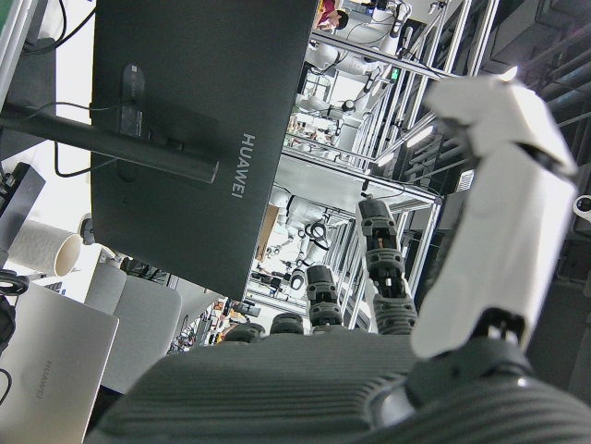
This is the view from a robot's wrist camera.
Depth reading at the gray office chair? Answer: about 171.8 centimetres
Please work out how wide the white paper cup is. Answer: about 7.7 centimetres
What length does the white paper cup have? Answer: about 10.9 centimetres
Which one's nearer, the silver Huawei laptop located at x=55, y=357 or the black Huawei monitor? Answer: the black Huawei monitor
